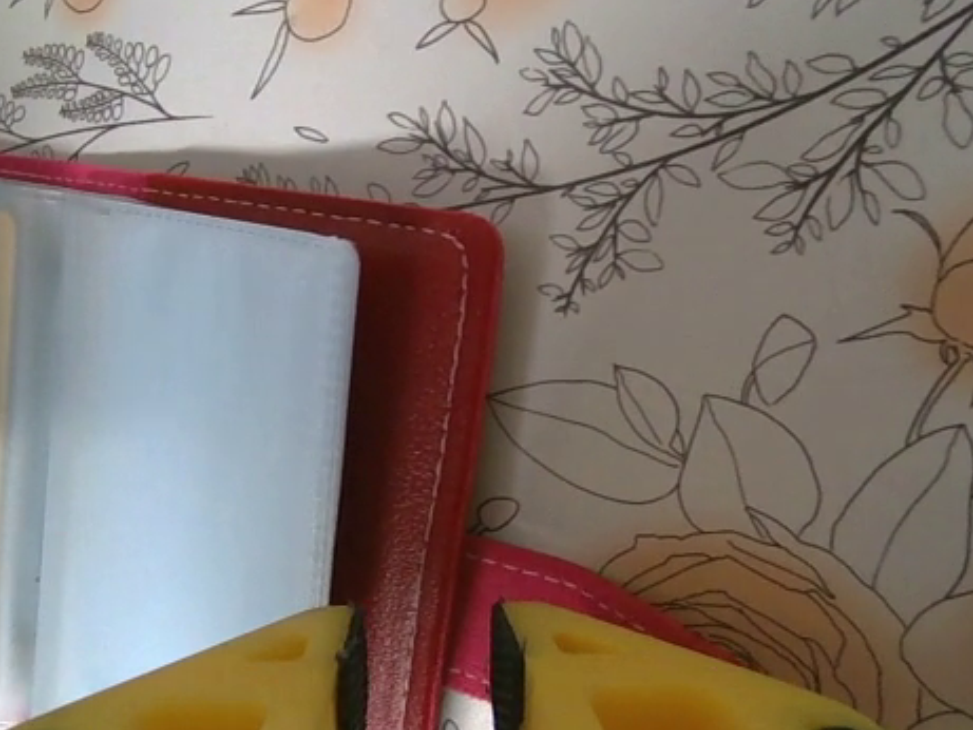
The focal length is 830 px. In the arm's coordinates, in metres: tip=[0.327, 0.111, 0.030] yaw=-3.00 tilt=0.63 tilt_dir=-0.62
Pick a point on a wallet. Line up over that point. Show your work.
Wallet: pixel (68, 287)
Going straight down, the gripper lands at: (463, 616)
Gap right in the picture ≈ -0.056 m
Gap up in the picture ≈ 0.041 m
Picture right, in the arm's axes = (cos(yaw), sin(yaw)) = (cos(-3.00), sin(-3.00)) = (-0.990, -0.141)
Picture up, in the arm's axes = (-sin(yaw), cos(yaw)) = (0.141, -0.990)
Move = gap right · picture right + gap up · picture up = -0.056 · (-0.990, -0.141) + 0.041 · (0.141, -0.990) = (0.061, -0.033) m
Goal = tip + move = (0.327, 0.111) + (0.061, -0.033) = (0.388, 0.078) m
Length of the move = √(0.061² + (-0.033)²) = 0.069 m
Lined up already (within 0.02 m)? 0.069 ≥ 0.02, so no
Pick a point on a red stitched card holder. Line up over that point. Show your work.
Red stitched card holder: pixel (429, 281)
Going straight down, the gripper lands at: (463, 616)
Gap right in the picture ≈ -0.001 m
Gap up in the picture ≈ 0.041 m
Picture right, in the arm's axes = (cos(yaw), sin(yaw)) = (cos(-3.00), sin(-3.00)) = (-0.990, -0.141)
Picture up, in the arm's axes = (-sin(yaw), cos(yaw)) = (0.141, -0.990)
Move = gap right · picture right + gap up · picture up = -0.001 · (-0.990, -0.141) + 0.041 · (0.141, -0.990) = (0.007, -0.040) m
Goal = tip + move = (0.327, 0.111) + (0.007, -0.040) = (0.334, 0.071) m
Length of the move = √(0.007² + (-0.040)²) = 0.041 m
Lined up already (within 0.02 m)? 0.041 ≥ 0.02, so no
